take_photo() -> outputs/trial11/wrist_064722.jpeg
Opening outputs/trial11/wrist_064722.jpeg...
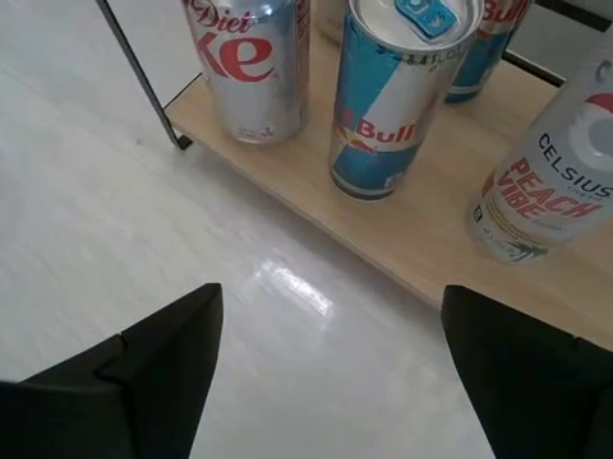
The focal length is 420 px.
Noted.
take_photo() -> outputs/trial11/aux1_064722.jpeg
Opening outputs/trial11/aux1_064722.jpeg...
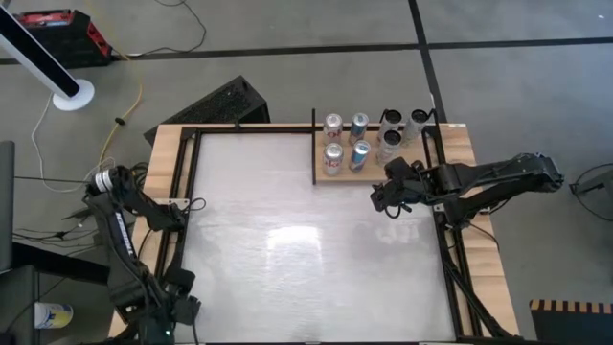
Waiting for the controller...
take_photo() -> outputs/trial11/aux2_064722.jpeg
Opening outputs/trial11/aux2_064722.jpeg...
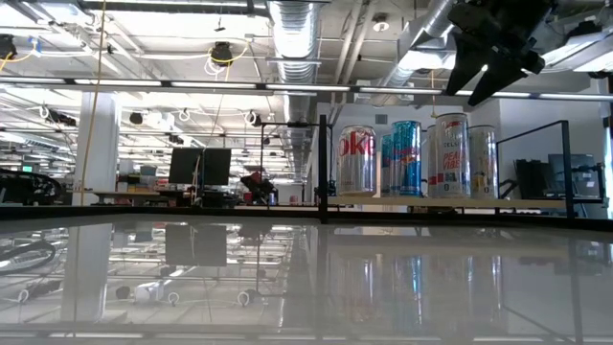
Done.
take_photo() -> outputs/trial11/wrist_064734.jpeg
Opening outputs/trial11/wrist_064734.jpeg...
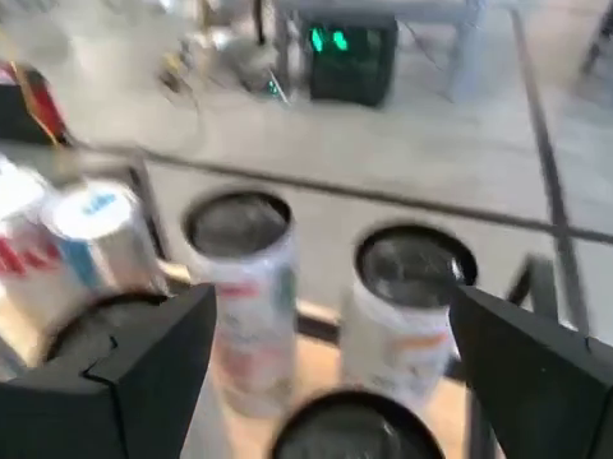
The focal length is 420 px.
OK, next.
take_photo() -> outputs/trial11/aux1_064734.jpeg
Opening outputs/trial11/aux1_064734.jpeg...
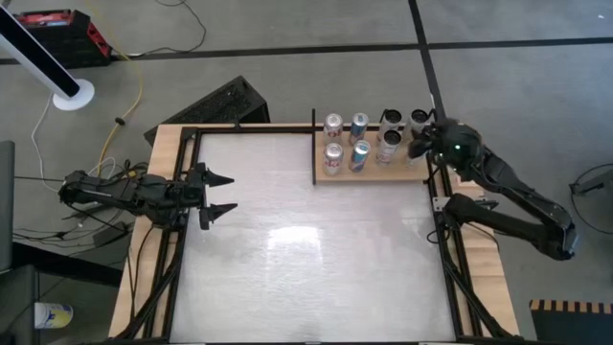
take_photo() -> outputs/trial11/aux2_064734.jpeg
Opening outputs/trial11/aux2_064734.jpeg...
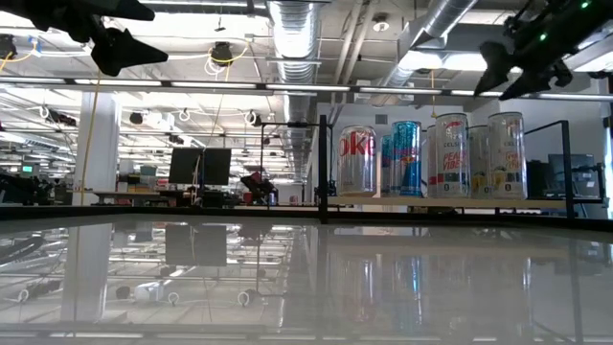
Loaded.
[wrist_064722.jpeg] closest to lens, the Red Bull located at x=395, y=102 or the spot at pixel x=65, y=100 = the Red Bull located at x=395, y=102
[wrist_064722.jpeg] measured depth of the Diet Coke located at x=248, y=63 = 21.7 centimetres
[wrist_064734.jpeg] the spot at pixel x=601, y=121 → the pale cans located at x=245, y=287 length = 273.3 centimetres
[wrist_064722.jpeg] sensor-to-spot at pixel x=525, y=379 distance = 7.5 centimetres
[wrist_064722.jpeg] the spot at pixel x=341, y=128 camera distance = 22.4 centimetres
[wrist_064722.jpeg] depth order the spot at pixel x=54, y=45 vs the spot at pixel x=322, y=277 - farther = the spot at pixel x=54, y=45
